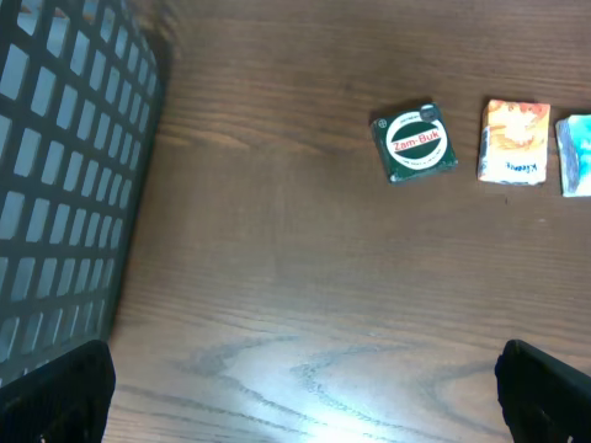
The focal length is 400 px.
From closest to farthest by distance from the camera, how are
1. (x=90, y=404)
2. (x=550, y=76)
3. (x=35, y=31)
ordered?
1. (x=90, y=404)
2. (x=35, y=31)
3. (x=550, y=76)

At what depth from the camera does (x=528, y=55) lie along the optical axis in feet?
1.31

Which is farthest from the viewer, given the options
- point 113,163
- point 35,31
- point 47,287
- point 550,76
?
point 550,76

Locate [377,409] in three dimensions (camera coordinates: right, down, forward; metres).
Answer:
(0.076, 0.174, 0.367)

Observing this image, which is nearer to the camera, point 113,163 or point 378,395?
point 113,163

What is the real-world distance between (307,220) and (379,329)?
124 mm

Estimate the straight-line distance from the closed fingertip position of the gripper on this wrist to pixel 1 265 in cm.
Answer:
19.9

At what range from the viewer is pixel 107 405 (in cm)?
9.8

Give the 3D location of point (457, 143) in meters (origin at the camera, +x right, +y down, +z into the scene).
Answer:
(0.160, -0.077, 0.392)

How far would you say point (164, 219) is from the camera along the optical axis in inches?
15.98

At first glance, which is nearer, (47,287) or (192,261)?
(47,287)

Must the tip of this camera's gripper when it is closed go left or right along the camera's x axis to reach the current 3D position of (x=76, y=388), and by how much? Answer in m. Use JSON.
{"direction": "left", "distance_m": 0.047}

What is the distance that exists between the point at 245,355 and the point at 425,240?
20.5 centimetres

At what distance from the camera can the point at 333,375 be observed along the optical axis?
0.37 m

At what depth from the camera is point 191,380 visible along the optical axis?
0.38 m

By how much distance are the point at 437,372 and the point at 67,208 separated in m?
0.34

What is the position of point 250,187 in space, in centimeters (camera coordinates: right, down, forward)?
(-4.5, -3.4, 40.3)

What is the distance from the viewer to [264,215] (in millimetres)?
398

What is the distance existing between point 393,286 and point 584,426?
12.70 inches

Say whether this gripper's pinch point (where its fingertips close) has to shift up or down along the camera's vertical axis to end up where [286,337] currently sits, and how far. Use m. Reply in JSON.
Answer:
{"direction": "down", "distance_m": 0.077}

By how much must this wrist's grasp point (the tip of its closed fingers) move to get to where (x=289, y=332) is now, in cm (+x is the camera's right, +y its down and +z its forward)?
(-0.5, 7.3, 28.7)

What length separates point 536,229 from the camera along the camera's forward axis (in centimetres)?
37.6

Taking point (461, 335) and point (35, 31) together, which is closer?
point (35, 31)

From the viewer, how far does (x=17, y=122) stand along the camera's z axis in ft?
0.68

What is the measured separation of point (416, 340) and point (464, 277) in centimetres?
7.5

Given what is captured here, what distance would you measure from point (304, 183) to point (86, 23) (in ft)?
0.73

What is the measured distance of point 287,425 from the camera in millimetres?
372
